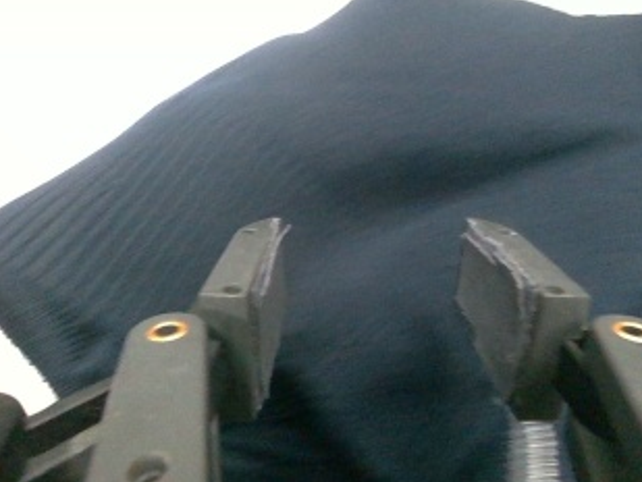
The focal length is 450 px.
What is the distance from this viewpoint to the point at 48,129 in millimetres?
258

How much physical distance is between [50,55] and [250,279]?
32.1 centimetres

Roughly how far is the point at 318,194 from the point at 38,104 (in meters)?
0.20

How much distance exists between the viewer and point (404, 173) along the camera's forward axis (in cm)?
19.0

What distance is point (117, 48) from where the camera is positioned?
318mm

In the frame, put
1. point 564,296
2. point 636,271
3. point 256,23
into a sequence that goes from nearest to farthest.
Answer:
point 564,296 < point 636,271 < point 256,23

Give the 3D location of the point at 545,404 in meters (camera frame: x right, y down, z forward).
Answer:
(0.041, 0.030, 0.081)

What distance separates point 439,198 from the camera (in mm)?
190

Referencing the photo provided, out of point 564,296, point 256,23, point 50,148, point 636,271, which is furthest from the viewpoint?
point 256,23

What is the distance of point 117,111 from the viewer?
0.877 feet

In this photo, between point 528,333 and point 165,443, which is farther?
point 528,333

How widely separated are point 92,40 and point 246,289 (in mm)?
329

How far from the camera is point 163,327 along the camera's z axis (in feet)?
0.25

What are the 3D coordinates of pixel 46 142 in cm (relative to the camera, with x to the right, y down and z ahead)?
(-15.0, -5.4, 25.0)

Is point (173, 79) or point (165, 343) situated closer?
point (165, 343)

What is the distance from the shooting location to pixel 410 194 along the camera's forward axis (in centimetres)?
18.8

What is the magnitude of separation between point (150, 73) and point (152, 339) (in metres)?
0.27

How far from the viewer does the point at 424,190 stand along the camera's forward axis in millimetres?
190

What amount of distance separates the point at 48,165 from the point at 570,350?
0.831 ft

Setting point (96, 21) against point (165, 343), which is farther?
point (96, 21)

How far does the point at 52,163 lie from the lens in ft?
0.78

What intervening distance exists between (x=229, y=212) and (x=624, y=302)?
0.509 feet

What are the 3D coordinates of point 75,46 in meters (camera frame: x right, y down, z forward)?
(-0.173, -0.138, 0.323)
